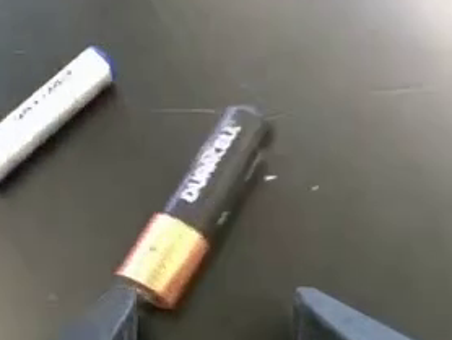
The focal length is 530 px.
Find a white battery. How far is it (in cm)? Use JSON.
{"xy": [41, 114], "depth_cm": 12.6}
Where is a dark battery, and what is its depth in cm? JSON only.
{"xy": [195, 205], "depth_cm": 11.6}
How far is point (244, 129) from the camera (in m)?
0.123
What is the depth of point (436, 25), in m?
0.141
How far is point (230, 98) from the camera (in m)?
0.134
